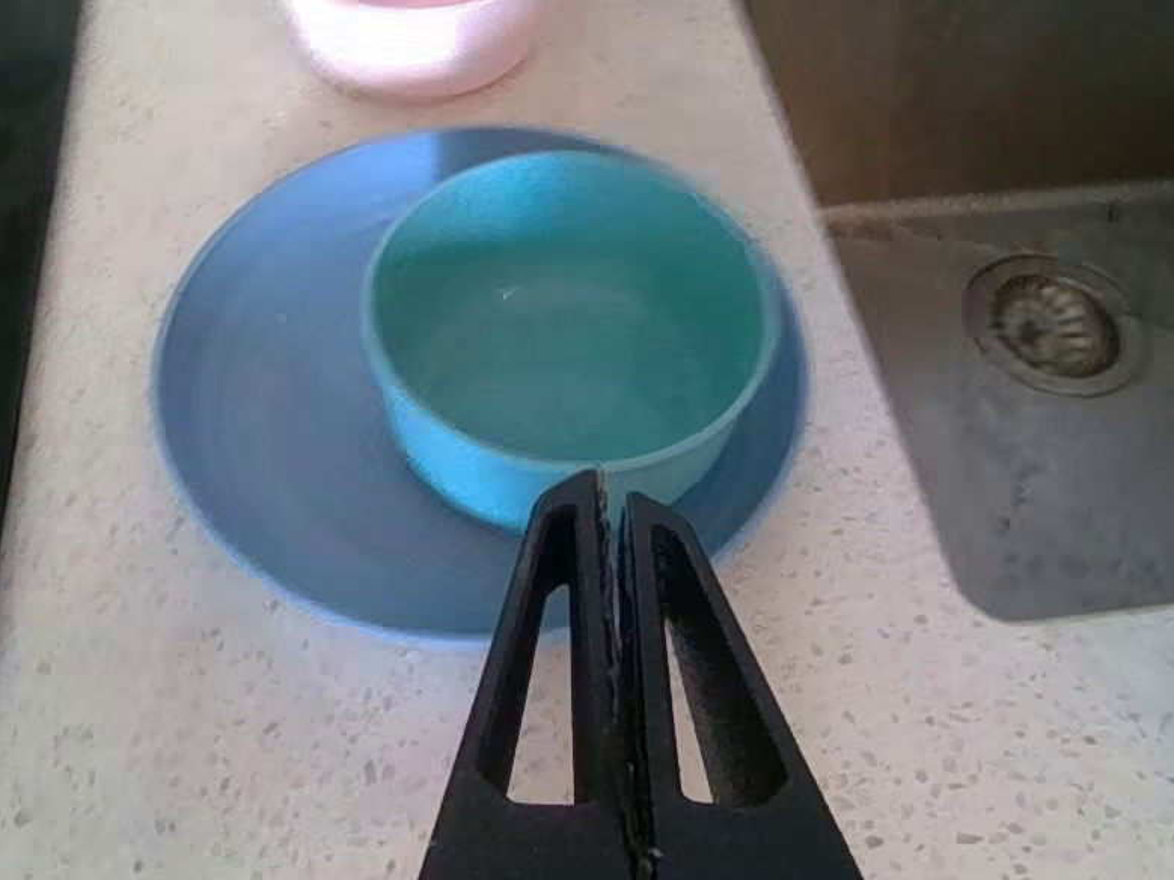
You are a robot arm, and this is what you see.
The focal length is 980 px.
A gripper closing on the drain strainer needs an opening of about 10.6 cm.
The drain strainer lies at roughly 64.5 cm from the camera.
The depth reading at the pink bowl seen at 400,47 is 36.6 cm.
